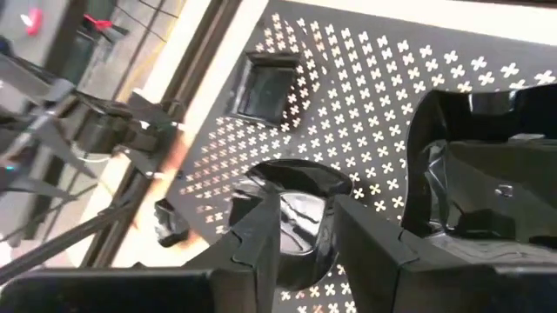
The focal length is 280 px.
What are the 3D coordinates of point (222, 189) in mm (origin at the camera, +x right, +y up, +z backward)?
(-55, -29, -251)

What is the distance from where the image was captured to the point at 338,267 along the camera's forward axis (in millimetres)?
183

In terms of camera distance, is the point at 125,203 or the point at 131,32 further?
the point at 131,32

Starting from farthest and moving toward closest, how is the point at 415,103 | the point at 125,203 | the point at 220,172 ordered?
1. the point at 125,203
2. the point at 220,172
3. the point at 415,103

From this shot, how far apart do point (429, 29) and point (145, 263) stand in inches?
21.99

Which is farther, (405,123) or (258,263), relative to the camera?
(405,123)

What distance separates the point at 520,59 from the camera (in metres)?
0.15

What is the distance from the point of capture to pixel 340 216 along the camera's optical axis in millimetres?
93

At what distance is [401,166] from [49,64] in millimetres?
880

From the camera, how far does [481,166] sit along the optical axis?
15.1cm

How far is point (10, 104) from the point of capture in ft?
2.39

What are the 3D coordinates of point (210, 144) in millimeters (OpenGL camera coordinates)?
(-72, 11, -273)

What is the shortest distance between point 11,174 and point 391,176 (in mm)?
374

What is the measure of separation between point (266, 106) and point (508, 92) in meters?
0.17

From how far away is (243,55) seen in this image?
275 millimetres

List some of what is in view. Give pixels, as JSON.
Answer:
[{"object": "rounded black dish", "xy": [291, 216]}]

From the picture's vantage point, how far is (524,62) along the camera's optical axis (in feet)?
0.50

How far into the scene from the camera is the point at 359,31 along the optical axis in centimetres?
21.4
